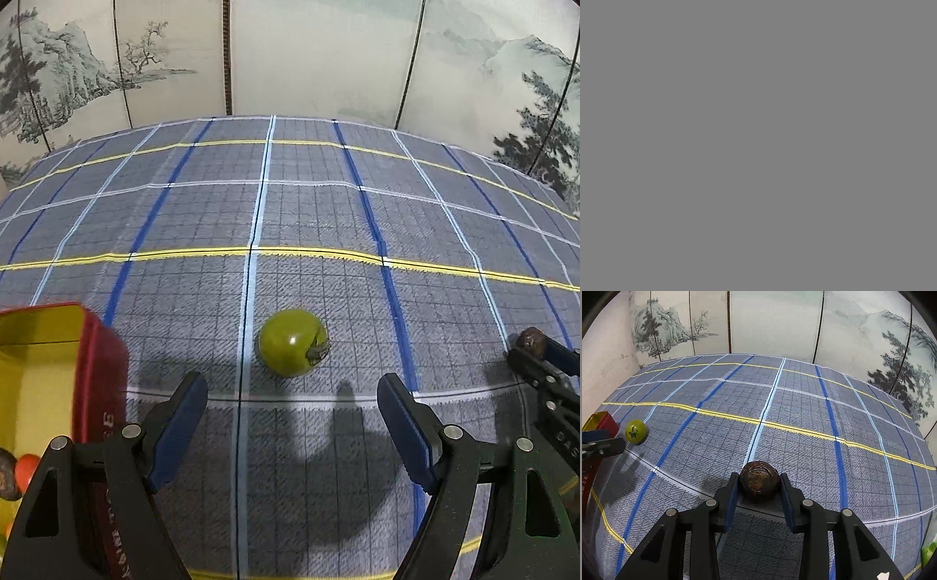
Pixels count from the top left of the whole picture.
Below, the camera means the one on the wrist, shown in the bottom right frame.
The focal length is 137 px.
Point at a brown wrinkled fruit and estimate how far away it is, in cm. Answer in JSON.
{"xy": [760, 482], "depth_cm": 10.4}
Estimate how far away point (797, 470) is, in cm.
13.5
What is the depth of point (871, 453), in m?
0.148
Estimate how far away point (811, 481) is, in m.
0.126
